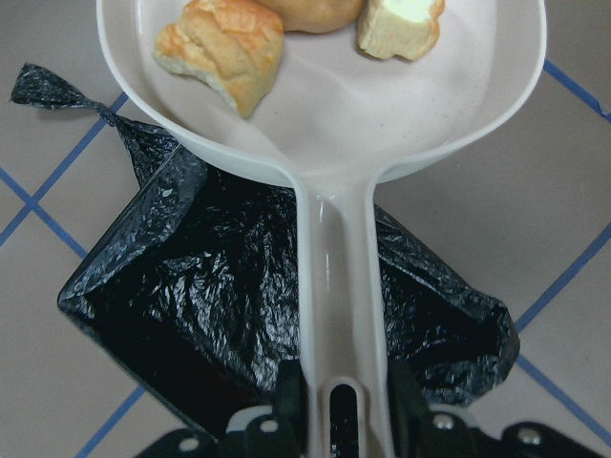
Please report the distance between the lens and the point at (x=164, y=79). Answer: 222 millimetres or so.
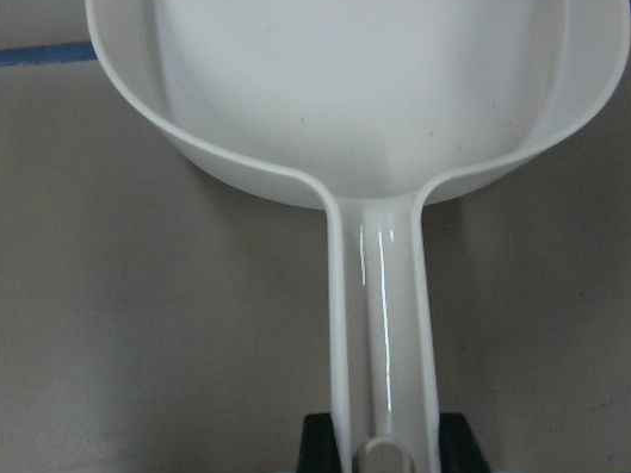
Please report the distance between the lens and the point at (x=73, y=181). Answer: 270 millimetres or so.
